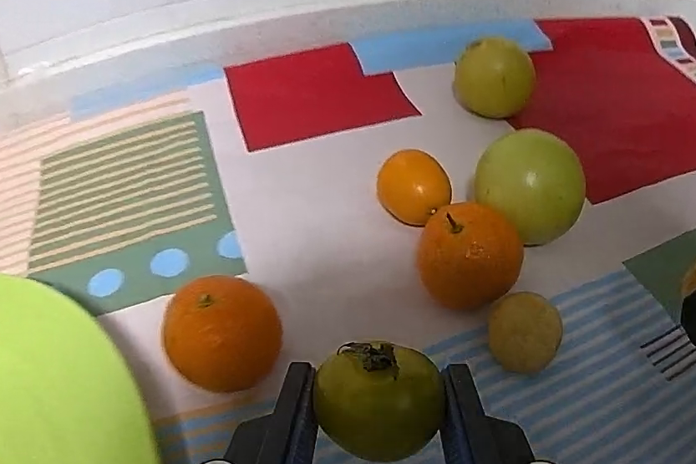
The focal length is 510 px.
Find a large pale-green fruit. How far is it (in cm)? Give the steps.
Location: (530, 184)
Edges: (489, 144), (577, 222)
Apparent size = √((577 - 489)² + (222 - 144)²) = 118 px
Physical size ≈ 5.0 cm
Distance from the camera = focal length · physical size / apparent size = 510 · 5.0 / 118 = 21.6 cm
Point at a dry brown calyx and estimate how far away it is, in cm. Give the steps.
Location: (378, 359)
Edges: (339, 351), (396, 360)
Apparent size = √((396 - 339)² + (360 - 351)²) = 58 px
Physical size ≈ 1.3 cm
Distance from the camera = focal length · physical size / apparent size = 510 · 1.3 / 58 = 11.4 cm
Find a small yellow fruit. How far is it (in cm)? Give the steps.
Location: (522, 333)
Edges: (525, 292), (525, 374)
Apparent size = 374 - 292 = 82 px
Physical size ≈ 2.9 cm
Distance from the camera = focal length · physical size / apparent size = 510 · 2.9 / 82 = 18.0 cm
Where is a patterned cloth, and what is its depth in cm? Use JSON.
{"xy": [301, 224], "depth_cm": 23.3}
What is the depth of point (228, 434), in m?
0.16
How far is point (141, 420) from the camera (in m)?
0.14
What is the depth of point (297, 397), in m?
0.10
